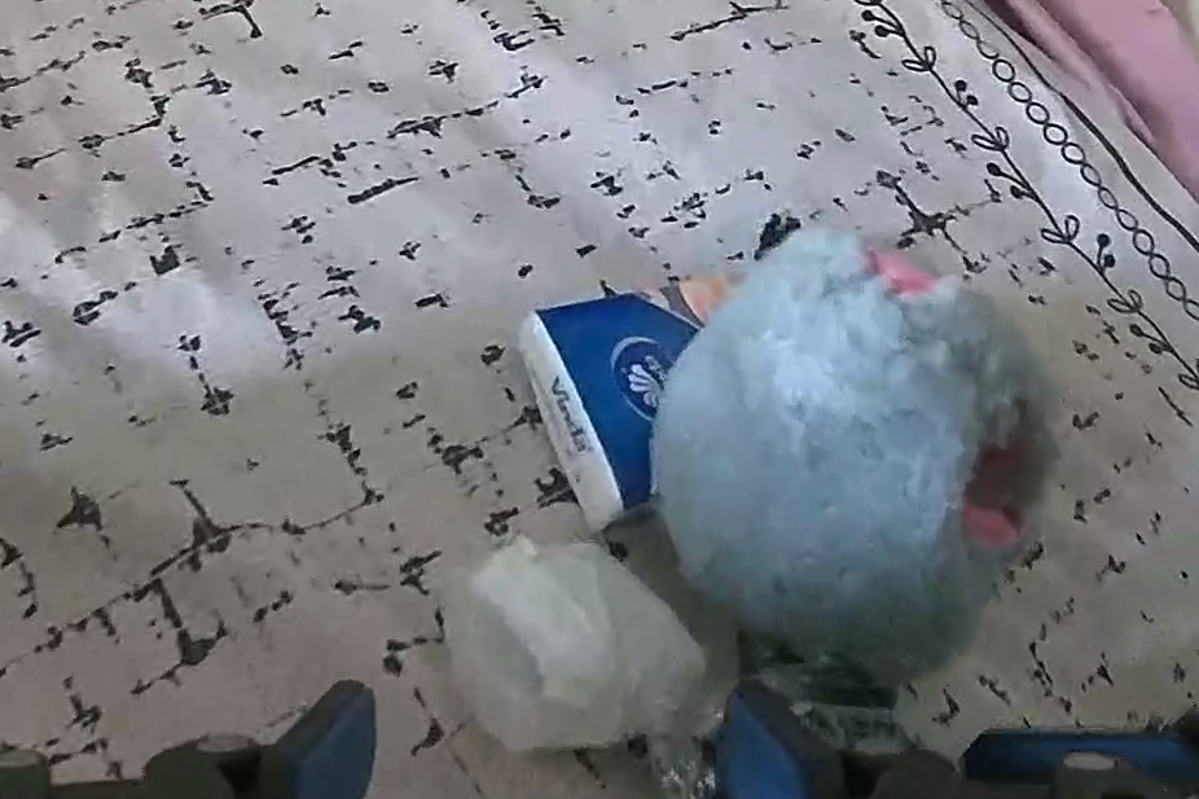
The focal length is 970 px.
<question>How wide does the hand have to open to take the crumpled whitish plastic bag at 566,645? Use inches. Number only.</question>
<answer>1.8</answer>
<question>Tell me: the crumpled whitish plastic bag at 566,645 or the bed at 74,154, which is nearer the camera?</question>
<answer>crumpled whitish plastic bag</answer>
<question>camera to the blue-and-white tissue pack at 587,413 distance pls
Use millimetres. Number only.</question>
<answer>217</answer>
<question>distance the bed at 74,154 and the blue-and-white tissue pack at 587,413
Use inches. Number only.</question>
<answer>6.7</answer>
